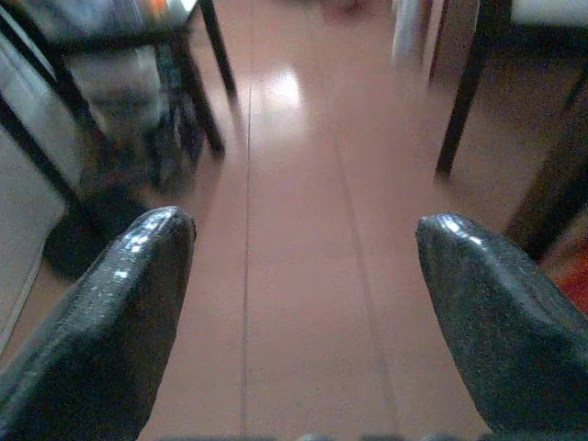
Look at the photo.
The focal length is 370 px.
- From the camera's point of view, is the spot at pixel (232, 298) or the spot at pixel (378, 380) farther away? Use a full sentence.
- Of the spot at pixel (378, 380) and the spot at pixel (232, 298), the more remote from the camera is the spot at pixel (232, 298).
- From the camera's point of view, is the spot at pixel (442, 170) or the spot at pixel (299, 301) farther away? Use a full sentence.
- Of the spot at pixel (299, 301) and the spot at pixel (442, 170), the more remote from the camera is the spot at pixel (442, 170).
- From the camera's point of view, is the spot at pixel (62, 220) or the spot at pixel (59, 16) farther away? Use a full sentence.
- Of the spot at pixel (59, 16) and the spot at pixel (62, 220), the more remote from the camera is the spot at pixel (62, 220).
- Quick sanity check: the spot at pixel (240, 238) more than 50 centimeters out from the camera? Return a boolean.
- true
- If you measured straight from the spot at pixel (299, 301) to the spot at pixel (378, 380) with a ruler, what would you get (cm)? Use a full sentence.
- As the crow flies, the spot at pixel (299, 301) to the spot at pixel (378, 380) is 24.2 centimeters.
